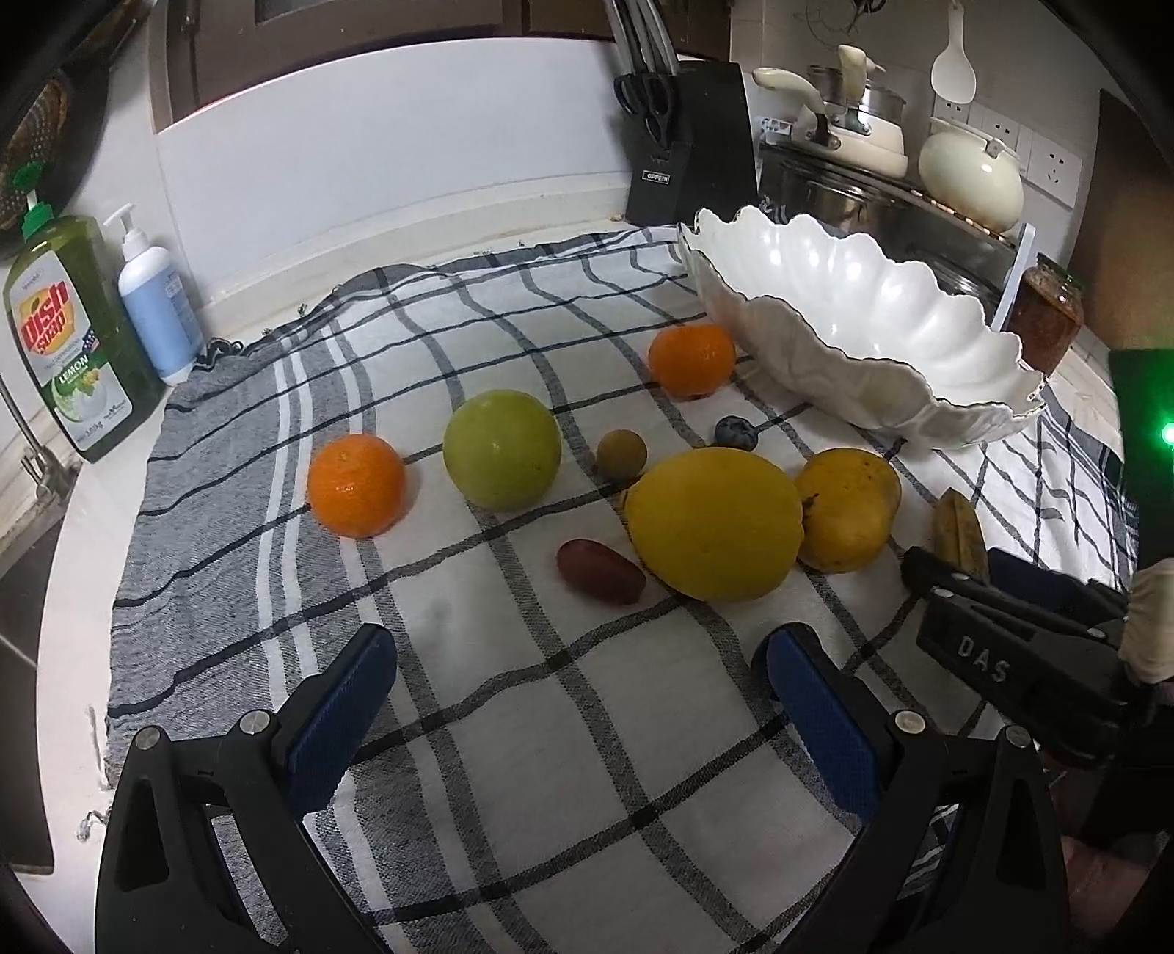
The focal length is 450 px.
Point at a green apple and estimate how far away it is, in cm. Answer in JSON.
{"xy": [503, 450], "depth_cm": 16.5}
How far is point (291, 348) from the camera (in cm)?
30.0
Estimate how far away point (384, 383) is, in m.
0.26
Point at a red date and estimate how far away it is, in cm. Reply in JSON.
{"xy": [600, 571], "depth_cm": 15.7}
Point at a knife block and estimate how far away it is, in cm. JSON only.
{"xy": [690, 147], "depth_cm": 36.4}
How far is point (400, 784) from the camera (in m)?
0.12
